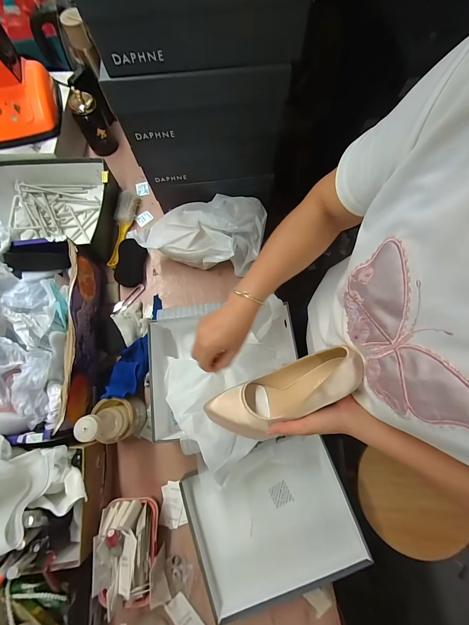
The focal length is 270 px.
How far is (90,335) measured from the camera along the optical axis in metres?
0.596

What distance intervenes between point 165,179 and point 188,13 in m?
0.294

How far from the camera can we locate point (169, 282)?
2.252ft

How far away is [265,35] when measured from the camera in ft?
1.288

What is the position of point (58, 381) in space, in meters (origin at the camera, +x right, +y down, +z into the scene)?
(-0.341, 0.134, 0.516)

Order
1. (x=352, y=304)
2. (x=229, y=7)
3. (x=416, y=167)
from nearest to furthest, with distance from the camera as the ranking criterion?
(x=416, y=167), (x=352, y=304), (x=229, y=7)

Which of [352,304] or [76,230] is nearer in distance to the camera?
[352,304]

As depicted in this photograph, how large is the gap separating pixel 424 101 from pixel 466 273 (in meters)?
0.148

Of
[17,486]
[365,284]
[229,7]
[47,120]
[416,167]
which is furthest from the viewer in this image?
[47,120]

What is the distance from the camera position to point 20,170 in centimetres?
69.4

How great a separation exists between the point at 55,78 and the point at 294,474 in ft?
3.847

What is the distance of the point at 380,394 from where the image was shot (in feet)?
0.993

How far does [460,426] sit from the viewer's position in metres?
0.222

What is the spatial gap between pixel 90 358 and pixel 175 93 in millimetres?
531

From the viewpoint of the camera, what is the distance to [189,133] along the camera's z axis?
496 mm

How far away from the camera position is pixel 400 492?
25.11 inches

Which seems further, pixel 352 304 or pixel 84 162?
pixel 84 162

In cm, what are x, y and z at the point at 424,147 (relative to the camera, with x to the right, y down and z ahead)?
(15.2, -13.2, 21.3)

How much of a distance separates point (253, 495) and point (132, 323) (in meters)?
0.460

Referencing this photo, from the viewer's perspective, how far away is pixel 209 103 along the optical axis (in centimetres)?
44.3

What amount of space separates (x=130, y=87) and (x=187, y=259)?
32.4 cm

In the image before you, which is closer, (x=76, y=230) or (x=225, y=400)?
(x=225, y=400)

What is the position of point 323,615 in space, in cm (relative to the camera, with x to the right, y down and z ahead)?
(16.6, 56.7, 49.8)
